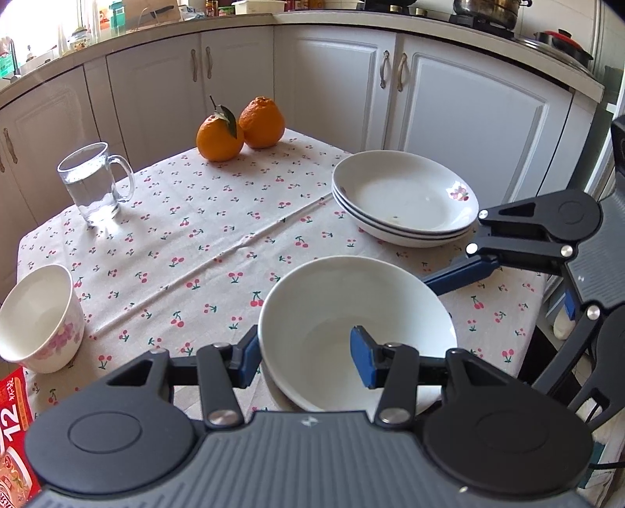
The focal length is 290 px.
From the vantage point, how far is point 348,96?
99.6 cm

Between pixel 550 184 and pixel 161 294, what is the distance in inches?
38.98

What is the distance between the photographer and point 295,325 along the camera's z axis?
6.61 inches

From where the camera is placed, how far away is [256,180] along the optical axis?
1.337 feet

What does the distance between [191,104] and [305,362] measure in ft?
3.95

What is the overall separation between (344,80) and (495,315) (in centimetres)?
104.3

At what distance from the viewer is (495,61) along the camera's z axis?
0.55 metres

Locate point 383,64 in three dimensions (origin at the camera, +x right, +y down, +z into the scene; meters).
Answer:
(0.252, -0.683, 0.812)

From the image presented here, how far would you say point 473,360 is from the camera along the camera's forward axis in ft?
0.28

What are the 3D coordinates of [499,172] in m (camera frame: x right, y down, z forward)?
(0.605, -0.289, 0.755)

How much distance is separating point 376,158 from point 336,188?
0.384 feet

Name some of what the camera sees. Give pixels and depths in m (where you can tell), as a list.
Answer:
- table (219,242): 0.310 m
- flowered white bowl (39,317)
- plain white bowl (352,324)
- red box (14,434)

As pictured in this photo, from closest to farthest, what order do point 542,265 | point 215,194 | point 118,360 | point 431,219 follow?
point 542,265, point 118,360, point 431,219, point 215,194

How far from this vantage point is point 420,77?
0.76 m

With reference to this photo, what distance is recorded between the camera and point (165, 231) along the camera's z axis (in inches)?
12.55

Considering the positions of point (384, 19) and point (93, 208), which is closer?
point (93, 208)

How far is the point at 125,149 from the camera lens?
90.2cm
